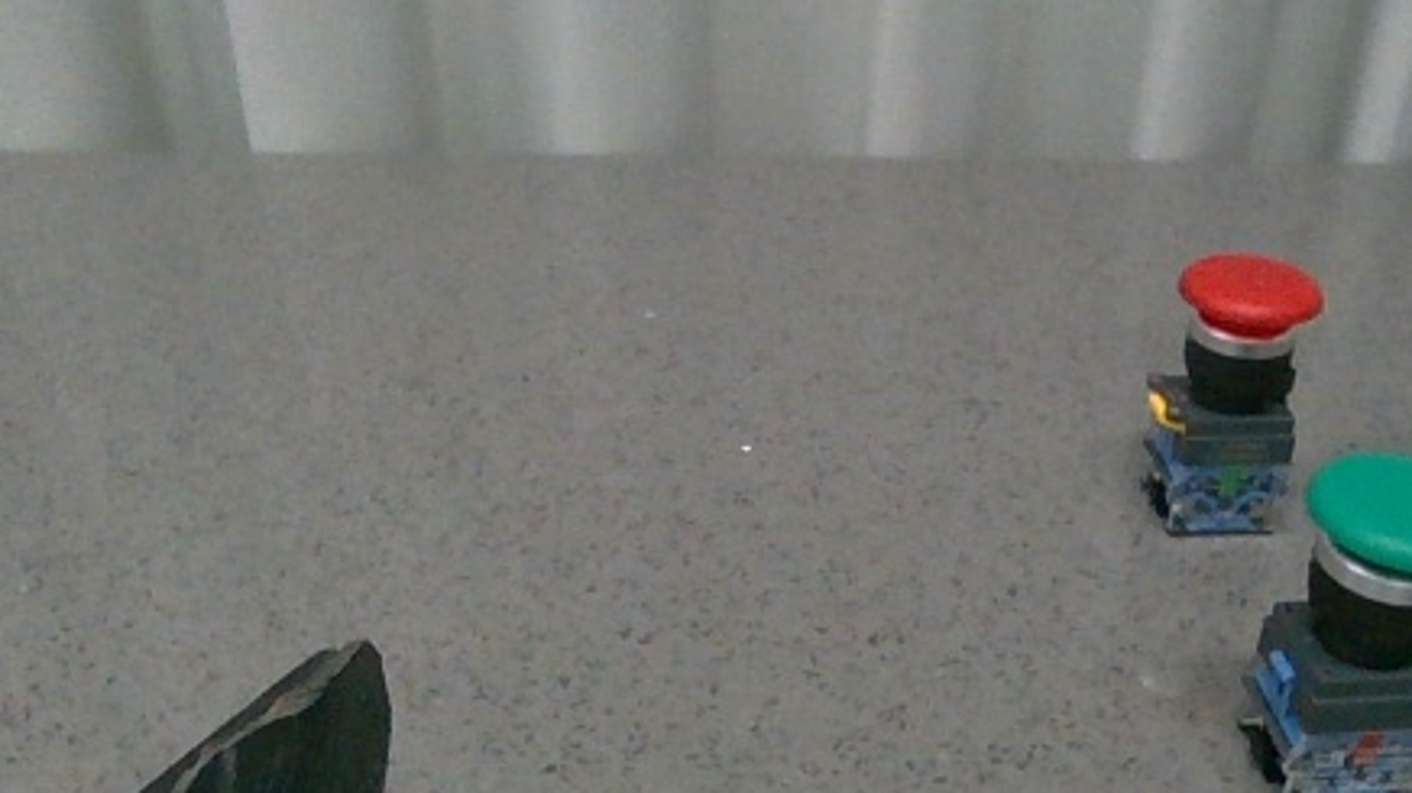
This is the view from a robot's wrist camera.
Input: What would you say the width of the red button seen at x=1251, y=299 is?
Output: For the red button seen at x=1251, y=299, the width is 3.7cm.
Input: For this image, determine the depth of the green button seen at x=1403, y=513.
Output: The distance between the lens and the green button seen at x=1403, y=513 is 26.0cm.
